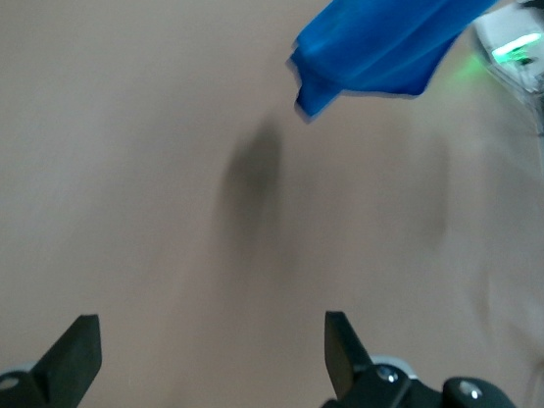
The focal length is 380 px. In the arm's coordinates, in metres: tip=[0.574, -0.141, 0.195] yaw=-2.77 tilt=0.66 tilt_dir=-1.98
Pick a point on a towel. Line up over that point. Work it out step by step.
Towel: pixel (382, 37)
Going straight down, the gripper lands at: (118, 322)
Error right in the picture ≈ 0.158 m
Error up in the picture ≈ 0.220 m
Picture right, in the arm's axes = (cos(yaw), sin(yaw)) = (cos(-2.77), sin(-2.77)) = (-0.932, -0.363)
Picture up, in the arm's axes = (-sin(yaw), cos(yaw)) = (0.363, -0.932)
Move = error right · picture right + error up · picture up = 0.158 · (-0.932, -0.363) + 0.220 · (0.363, -0.932) = (-0.067, -0.262) m
Goal = tip + move = (0.574, -0.141) + (-0.067, -0.262) = (0.507, -0.403) m
Length of the move = √((-0.067)² + (-0.262)²) = 0.270 m
Lined up before moving (within 0.02 m)? 0.270 ≥ 0.02, so no
